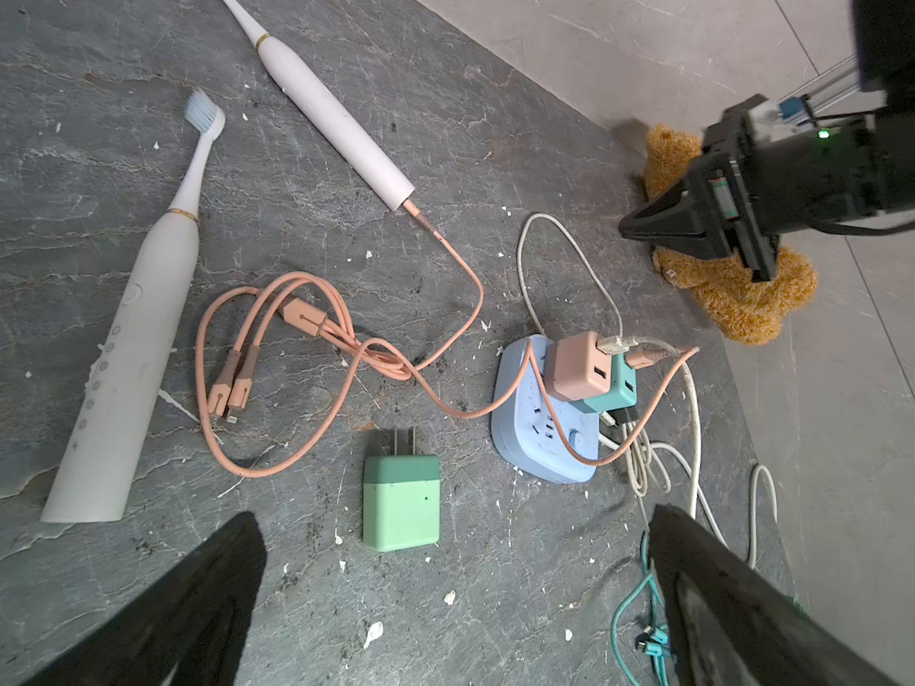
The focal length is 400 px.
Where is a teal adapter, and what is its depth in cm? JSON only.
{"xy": [621, 398], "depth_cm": 29.3}
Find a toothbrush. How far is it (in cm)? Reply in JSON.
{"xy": [126, 373], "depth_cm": 17.2}
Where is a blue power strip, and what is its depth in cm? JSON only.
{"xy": [526, 437], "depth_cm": 28.7}
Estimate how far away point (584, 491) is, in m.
0.352
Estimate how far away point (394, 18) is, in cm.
39.0
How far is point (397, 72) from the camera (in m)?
0.368
